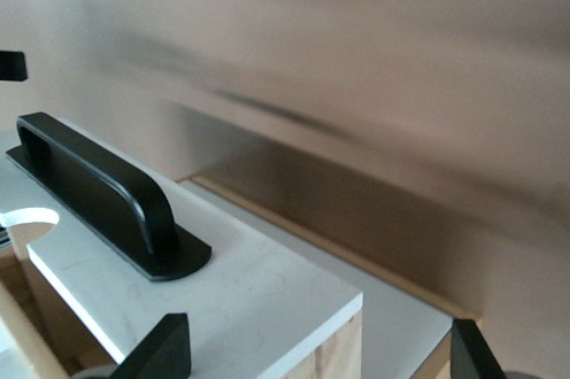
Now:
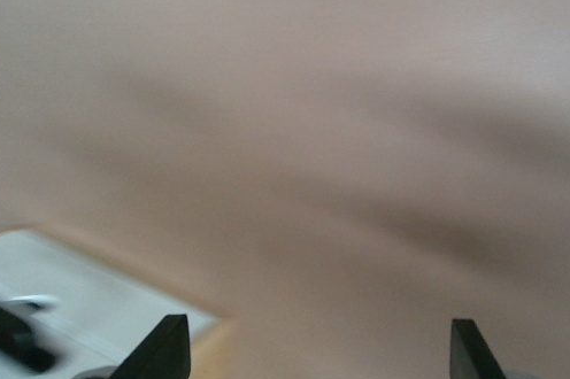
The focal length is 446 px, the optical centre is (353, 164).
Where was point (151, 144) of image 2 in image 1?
[323, 30]
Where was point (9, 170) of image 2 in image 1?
[164, 107]
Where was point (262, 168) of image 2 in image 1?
[556, 31]
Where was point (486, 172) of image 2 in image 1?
out of view
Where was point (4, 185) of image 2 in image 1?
[163, 127]
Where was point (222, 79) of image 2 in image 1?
out of view
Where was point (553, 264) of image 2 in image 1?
out of view
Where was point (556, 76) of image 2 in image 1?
out of view
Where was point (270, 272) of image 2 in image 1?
out of view
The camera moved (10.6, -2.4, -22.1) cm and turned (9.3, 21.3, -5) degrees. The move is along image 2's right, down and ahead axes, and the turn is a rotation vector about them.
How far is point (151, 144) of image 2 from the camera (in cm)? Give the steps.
Match in image 1: (323, 30)
Lens distortion: small
With the camera's turn undone = (323, 30) rotated by (-9.3, -21.3, 5) degrees = (158, 88)
Parallax in y = 88 - 144 = -56 px
Pixels from centre = 88 - 164 = -76 px
Depth = (focal length * move down - pixels from centre * move ahead) / parallax = (446 * (-2.4) - (-76) * (-22.1)) / (-56) = (-1070.4 - 1679.6) / (-56) = -2750 / (-56) = 49.1 cm
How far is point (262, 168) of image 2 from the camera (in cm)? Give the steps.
Match in image 1: (556, 31)
Lens distortion: small
With the camera's turn undone = (556, 31) rotated by (-9.3, -21.3, 5) degrees = (381, 125)
Parallax in x = 381 - 262 = 119 px
Pixels from centre = 381 - 353 = 28 px
Depth = (focal length * move right - pixels from centre * move ahead) / parallax = (446 * 10.6 - 28 * (-22.1)) / 119 = (4727.6 - (-618.8)) / 119 = 5346.4 / 119 = 44.9 cm
